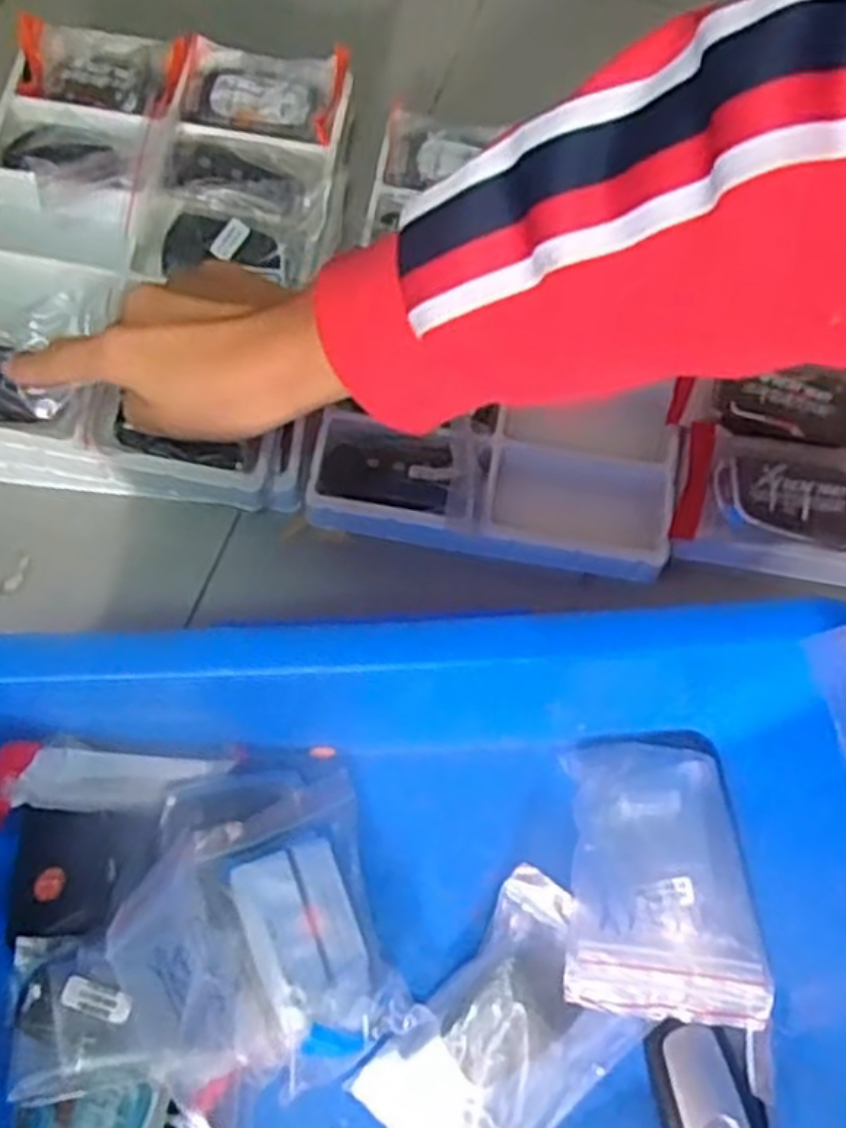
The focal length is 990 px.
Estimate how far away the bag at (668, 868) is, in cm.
39.9
